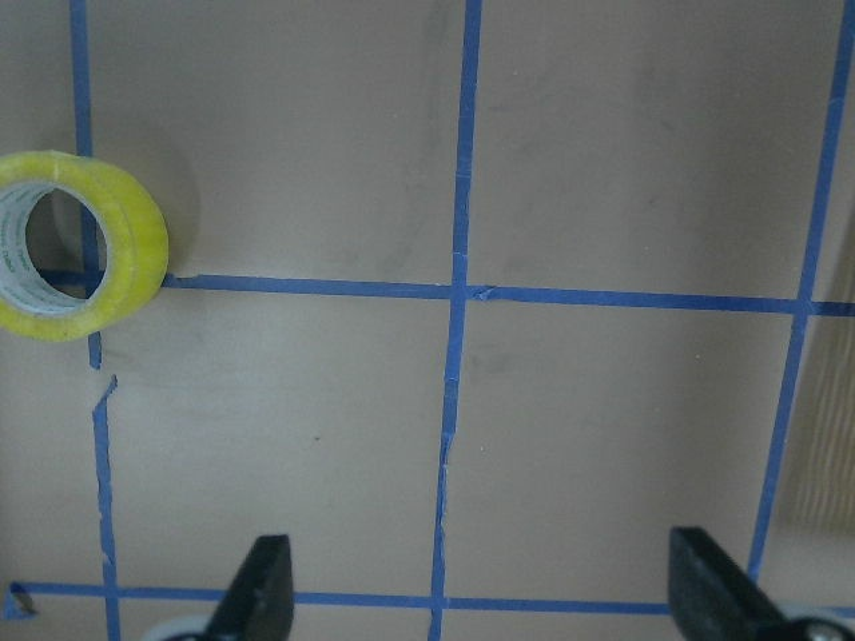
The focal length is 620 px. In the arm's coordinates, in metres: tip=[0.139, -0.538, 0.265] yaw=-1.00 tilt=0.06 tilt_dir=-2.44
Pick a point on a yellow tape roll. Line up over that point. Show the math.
Yellow tape roll: at (40, 313)
Where the gripper would land: (446, 346)
Offset right in the image: about -0.248 m
Offset up in the image: about 0.034 m
Image right, in the arm's axes = (cos(yaw), sin(yaw)) = (cos(-1.00), sin(-1.00)) = (0.540, -0.841)
Image up, in the arm's axes = (-sin(yaw), cos(yaw)) = (0.841, 0.540)
Move = offset right * image right + offset up * image up = -0.248 * (0.540, -0.841) + 0.034 * (0.841, 0.540) = (-0.105, 0.227) m
Goal = tip + move = (0.139, -0.538) + (-0.105, 0.227) = (0.034, -0.311) m
Length of the move = sqrt((-0.105)^2 + 0.227^2) = 0.250 m
Lined up already (within 0.02 m)? 0.250 >= 0.02, so no
